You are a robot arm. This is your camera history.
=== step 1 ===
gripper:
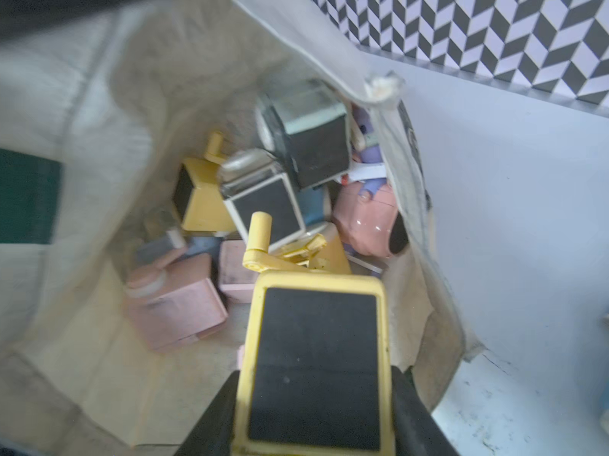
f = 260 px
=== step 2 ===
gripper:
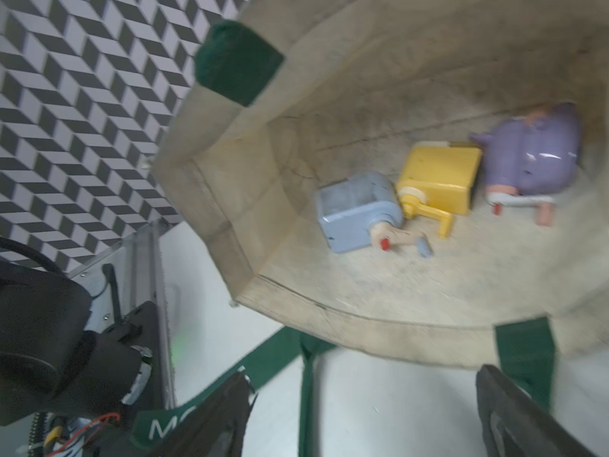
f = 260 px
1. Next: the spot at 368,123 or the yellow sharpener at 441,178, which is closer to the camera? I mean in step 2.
yellow sharpener at 441,178
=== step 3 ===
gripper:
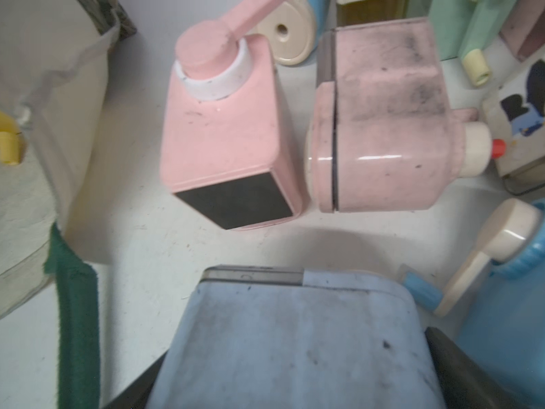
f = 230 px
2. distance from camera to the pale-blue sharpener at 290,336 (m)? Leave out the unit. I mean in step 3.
0.064
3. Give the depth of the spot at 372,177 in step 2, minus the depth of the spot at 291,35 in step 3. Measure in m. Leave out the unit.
0.093
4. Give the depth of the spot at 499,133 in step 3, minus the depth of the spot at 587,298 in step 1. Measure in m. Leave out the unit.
-0.116
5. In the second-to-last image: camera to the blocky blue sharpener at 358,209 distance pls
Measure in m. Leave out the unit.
0.242
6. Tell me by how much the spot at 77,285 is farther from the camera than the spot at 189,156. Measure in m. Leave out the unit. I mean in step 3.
0.042
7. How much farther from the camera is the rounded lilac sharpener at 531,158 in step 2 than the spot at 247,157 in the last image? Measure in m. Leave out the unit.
0.104
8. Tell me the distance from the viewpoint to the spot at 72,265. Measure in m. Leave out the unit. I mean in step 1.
0.143
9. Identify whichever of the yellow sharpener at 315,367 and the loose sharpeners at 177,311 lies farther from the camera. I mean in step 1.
loose sharpeners
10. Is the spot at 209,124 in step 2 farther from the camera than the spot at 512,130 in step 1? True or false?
False.
